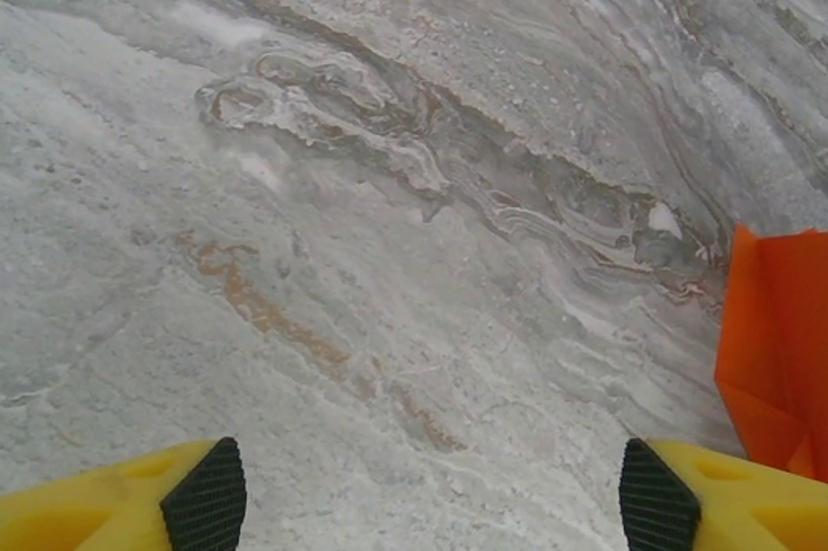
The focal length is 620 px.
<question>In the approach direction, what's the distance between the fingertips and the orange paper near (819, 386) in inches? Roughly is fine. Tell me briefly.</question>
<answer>Still 6 in.</answer>
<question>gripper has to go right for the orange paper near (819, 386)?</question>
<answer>yes</answer>
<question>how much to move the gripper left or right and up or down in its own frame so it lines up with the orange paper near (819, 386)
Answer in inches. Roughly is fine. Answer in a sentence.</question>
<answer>Go 7 in right and 4 in down.</answer>
